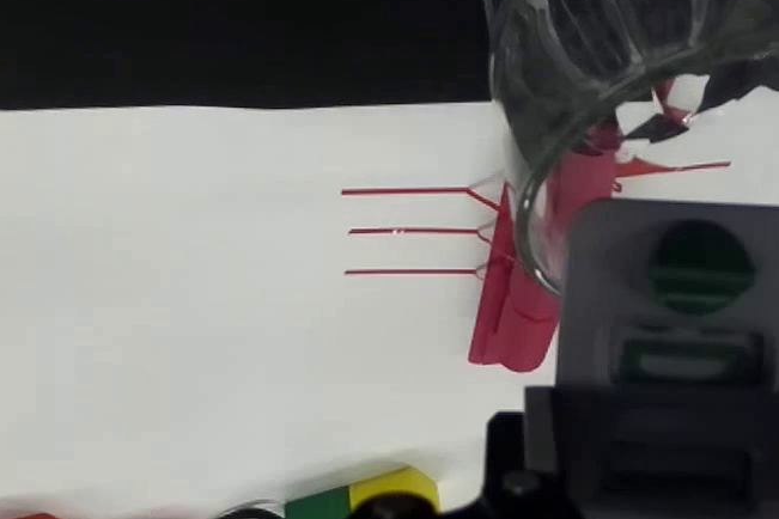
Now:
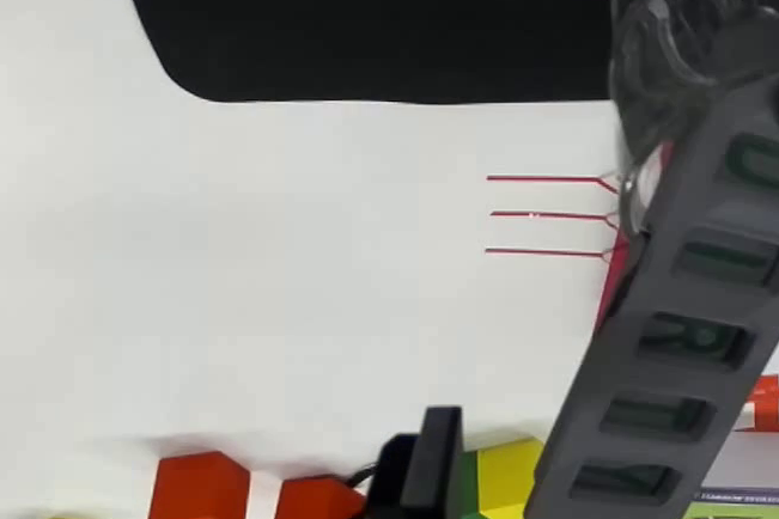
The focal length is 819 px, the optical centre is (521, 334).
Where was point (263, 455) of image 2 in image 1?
[100, 512]
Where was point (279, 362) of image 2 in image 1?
[109, 410]
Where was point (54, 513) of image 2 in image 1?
out of view
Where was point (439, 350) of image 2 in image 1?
[299, 384]
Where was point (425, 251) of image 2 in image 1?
[275, 277]
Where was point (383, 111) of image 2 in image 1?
[212, 118]
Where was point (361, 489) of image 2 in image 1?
out of view
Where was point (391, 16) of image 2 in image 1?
[213, 4]
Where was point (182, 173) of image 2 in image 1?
out of view
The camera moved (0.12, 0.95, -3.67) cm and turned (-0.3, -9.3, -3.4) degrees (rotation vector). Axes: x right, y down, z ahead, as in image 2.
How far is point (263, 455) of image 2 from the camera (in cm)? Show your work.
In image 1: (100, 512)
Lens distortion: small
Without the rotation = (100, 512) rotated by (0.3, 9.3, 3.4) degrees = (248, 476)
Shift in y = 476 - 455 = 21 px
Pixels from centre = 476 - 334 = 142 px
Depth = (focal length × move down - pixels from centre × move ahead) / shift = (819 × 0.95 - 142 × (-3.67)) / 21 = (778.05 - (-521.14)) / 21 = 1299.19 / 21 = 61.9 cm
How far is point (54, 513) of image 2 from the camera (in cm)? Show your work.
In image 1: out of view, so can't triangulate
Depth by eye ≈ 69.2 cm
